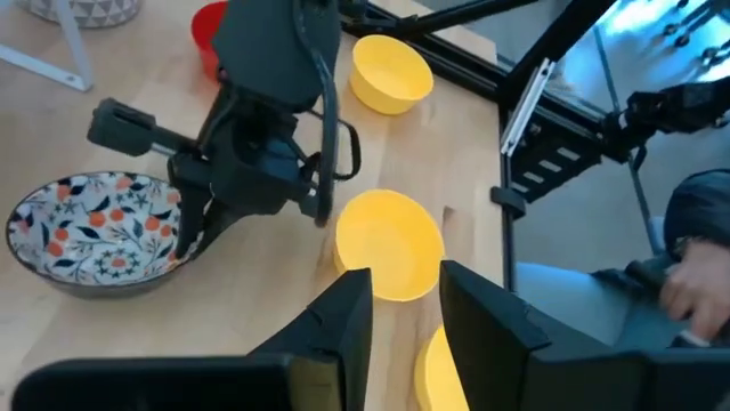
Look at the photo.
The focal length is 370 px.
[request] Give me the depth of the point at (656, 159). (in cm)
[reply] 222.9 centimetres.
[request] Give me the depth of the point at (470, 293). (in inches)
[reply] 3.2 inches.
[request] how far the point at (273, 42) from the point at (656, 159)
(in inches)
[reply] 107.7 inches.
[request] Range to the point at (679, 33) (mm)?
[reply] 3224 millimetres.
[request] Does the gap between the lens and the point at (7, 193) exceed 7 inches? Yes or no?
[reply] Yes.
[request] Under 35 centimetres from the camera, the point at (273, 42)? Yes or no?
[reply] Yes.
